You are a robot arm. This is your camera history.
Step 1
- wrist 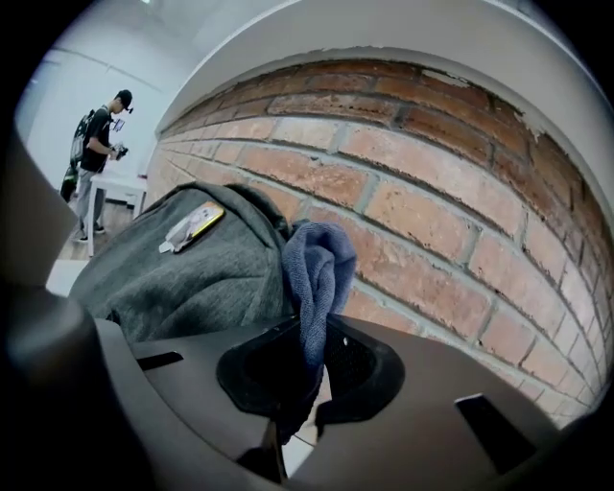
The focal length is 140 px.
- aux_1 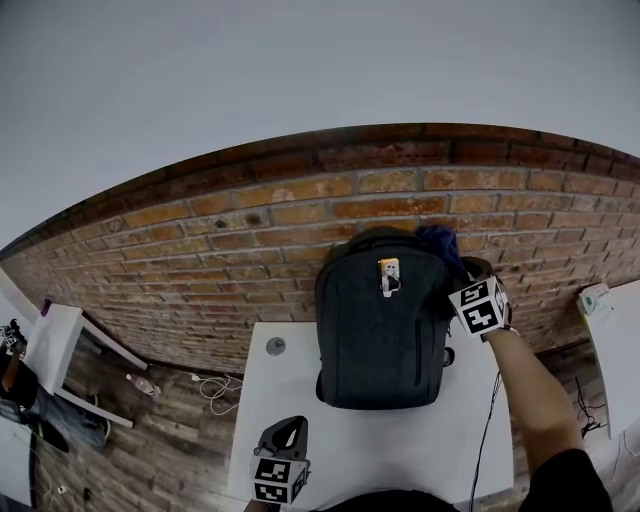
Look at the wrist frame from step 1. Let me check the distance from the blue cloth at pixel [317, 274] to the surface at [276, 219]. 7.9cm
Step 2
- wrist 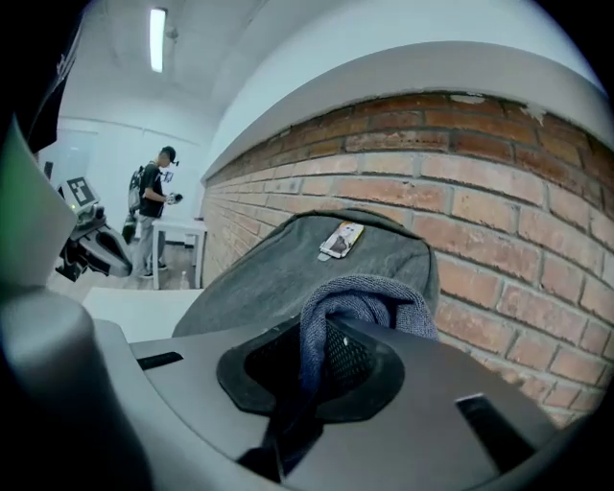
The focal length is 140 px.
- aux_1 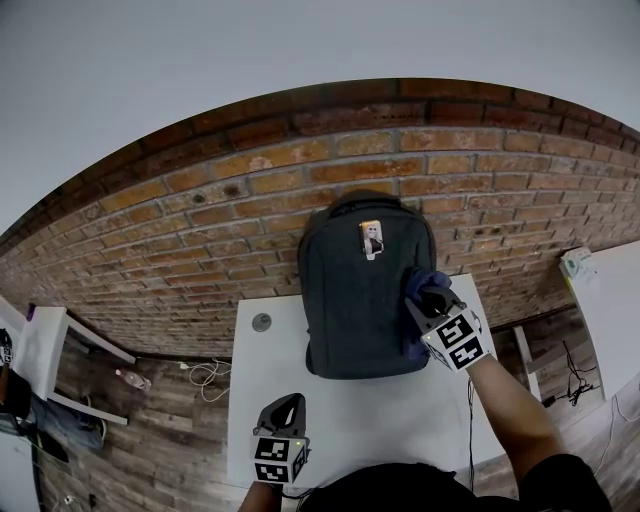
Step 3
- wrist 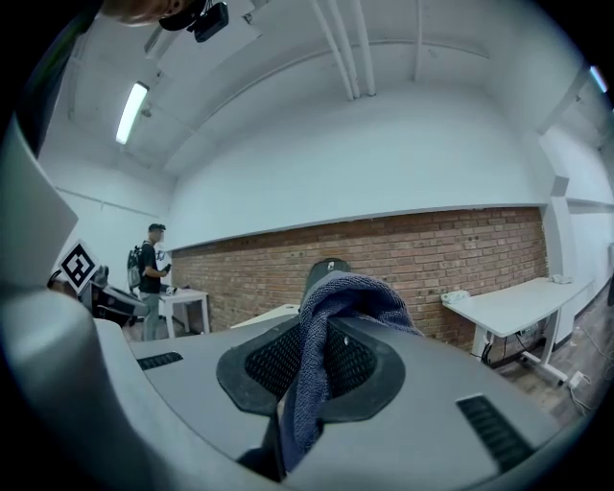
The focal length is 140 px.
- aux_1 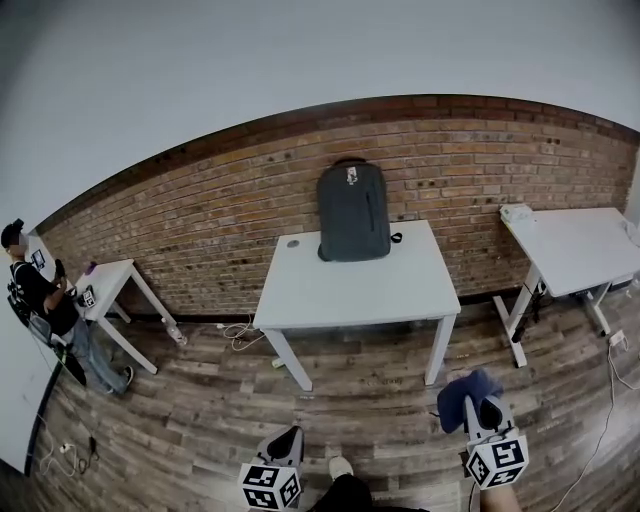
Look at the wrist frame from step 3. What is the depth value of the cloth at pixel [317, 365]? 8.7cm
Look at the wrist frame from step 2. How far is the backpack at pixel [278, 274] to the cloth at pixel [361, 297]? 12.2cm
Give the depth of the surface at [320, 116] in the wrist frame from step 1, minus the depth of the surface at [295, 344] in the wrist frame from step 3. 8.4cm
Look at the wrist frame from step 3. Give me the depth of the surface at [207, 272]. 172.9cm
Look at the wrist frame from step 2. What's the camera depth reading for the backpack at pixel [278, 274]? 18.9cm
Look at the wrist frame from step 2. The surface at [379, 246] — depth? 17.3cm
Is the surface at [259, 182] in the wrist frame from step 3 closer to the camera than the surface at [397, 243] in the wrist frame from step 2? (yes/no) No
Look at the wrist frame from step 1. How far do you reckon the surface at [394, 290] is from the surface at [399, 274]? 1.6cm
